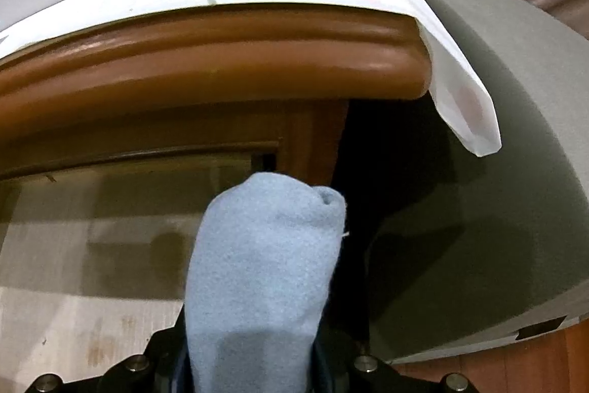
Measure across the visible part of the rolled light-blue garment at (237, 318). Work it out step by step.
Physical span: about 4.0 cm
Endpoints: (182, 309), (317, 332)
Span in pixels = sqrt((317 - 182)^2 + (332 - 309)^2) = 137 px
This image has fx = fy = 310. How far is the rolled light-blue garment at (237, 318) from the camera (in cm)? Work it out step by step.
Depth = focal length * physical span / span in pixels = 310 * 4.0 / 137 = 9.1 cm
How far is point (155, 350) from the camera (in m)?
0.080
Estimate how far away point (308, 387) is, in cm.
8.2
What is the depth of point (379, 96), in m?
0.083
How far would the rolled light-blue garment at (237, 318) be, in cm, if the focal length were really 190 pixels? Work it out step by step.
Depth = focal length * physical span / span in pixels = 190 * 4.0 / 137 = 5.5 cm
